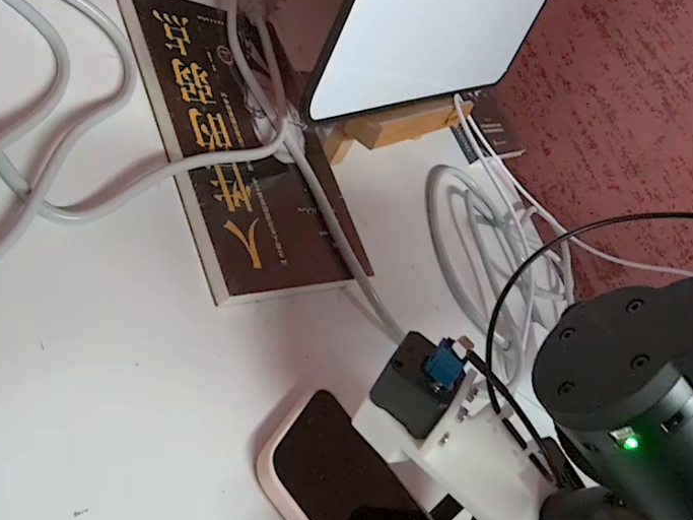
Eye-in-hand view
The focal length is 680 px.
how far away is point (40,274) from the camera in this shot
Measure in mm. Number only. 304
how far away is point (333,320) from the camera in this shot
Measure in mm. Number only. 455
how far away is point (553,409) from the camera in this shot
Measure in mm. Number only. 261
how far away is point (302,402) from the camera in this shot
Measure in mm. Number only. 394
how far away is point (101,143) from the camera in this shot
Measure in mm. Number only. 361
